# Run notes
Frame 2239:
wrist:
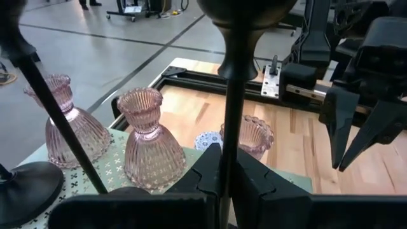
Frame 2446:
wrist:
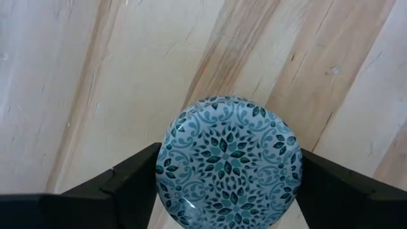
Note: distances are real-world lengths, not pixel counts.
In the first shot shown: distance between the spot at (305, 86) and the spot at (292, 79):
19 millimetres
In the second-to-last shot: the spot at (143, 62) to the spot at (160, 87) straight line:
2064 millimetres
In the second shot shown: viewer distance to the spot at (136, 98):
131 millimetres
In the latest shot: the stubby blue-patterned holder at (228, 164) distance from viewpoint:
98 millimetres
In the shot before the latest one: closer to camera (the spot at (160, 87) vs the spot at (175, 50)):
The spot at (160, 87)
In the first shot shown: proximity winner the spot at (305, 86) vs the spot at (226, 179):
The spot at (226, 179)
